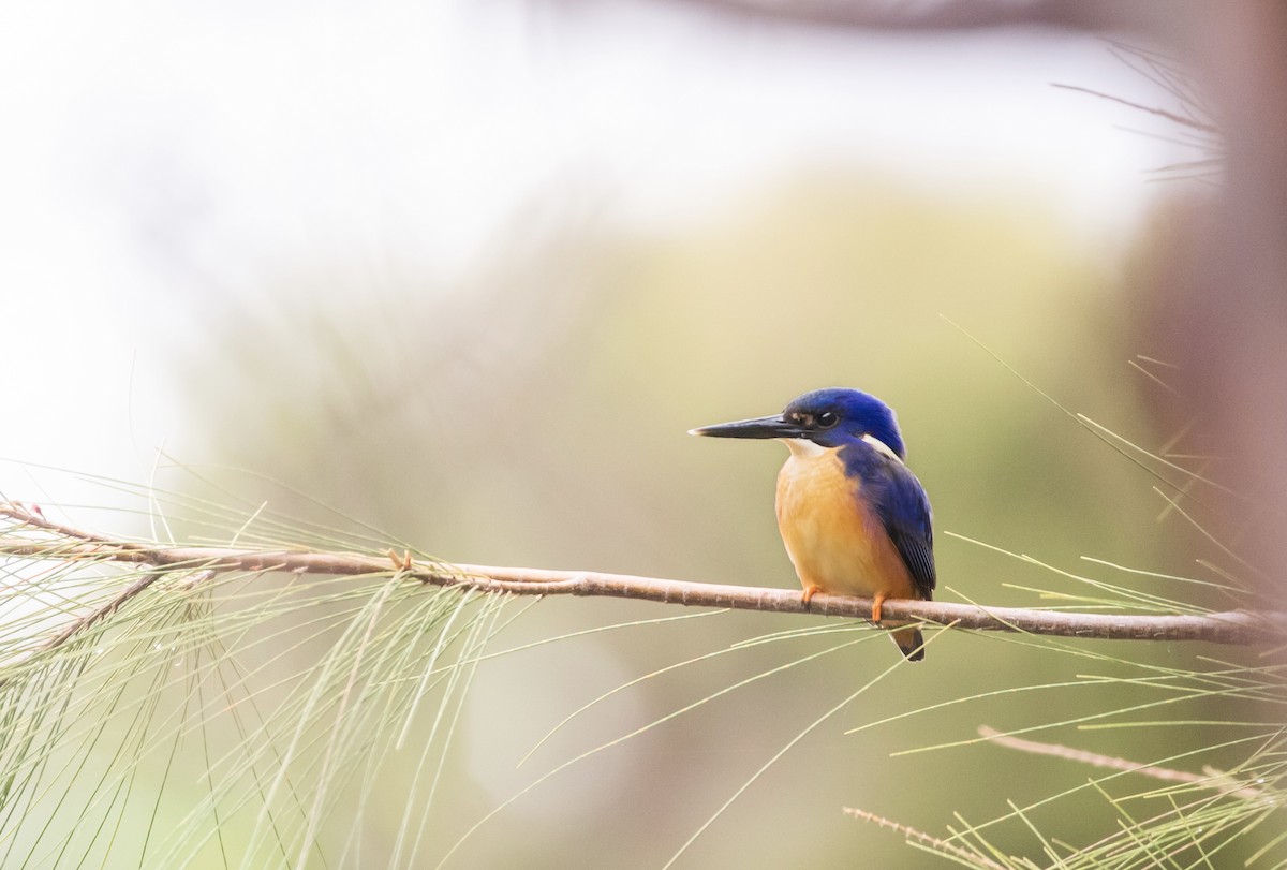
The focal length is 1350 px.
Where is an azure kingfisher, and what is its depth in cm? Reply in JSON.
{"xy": [849, 502], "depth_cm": 54.9}
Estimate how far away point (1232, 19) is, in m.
0.341
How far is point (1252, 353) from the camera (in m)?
0.329
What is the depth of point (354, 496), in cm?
74.4
